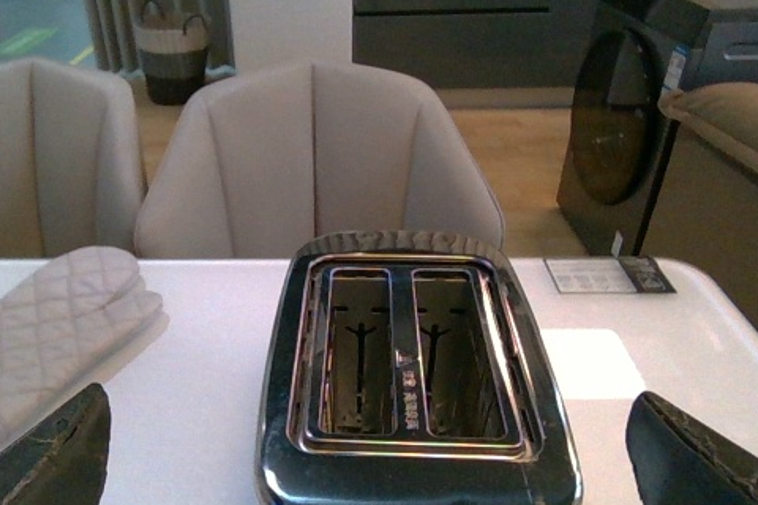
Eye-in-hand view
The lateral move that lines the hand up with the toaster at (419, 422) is 4.2 centimetres to the right.
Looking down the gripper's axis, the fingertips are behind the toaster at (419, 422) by 15.3 centimetres.
